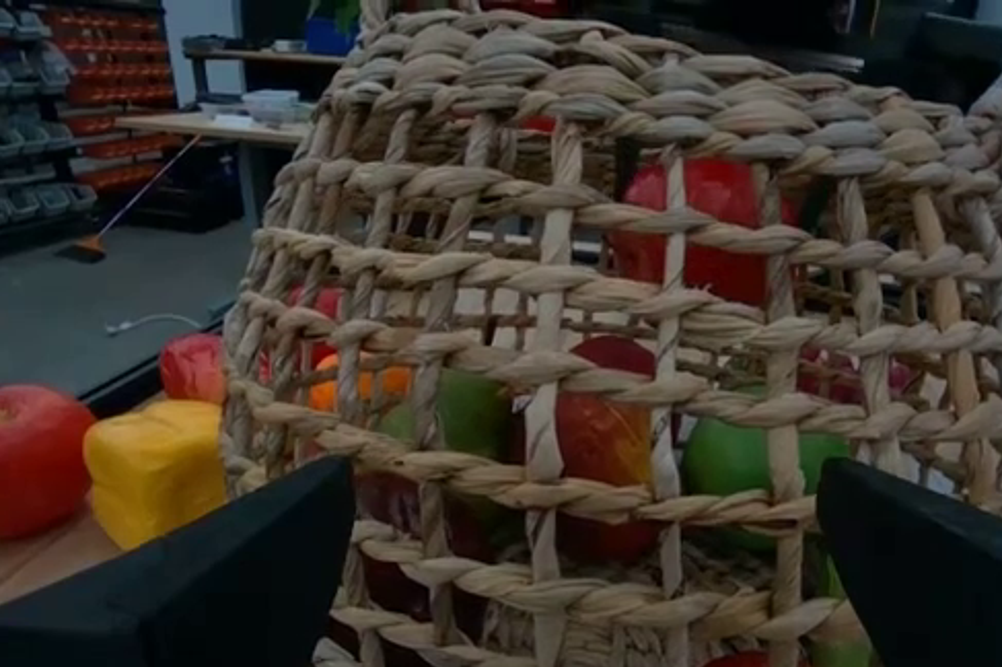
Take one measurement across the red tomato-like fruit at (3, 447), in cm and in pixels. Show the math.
True size ≈ 7.5 cm
Endpoints: (3, 388), (3, 538)
Apparent size = 538 - 388 = 150 px
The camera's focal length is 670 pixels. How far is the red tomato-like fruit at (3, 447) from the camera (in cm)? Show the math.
Depth = focal length · true size / apparent size = 670 · 7.5 / 150 = 33.5 cm
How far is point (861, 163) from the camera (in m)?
0.121
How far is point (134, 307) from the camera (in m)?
3.015
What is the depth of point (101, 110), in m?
4.031
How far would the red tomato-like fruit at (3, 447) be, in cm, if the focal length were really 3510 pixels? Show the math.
Depth = focal length · true size / apparent size = 3510 · 7.5 / 150 = 175.5 cm
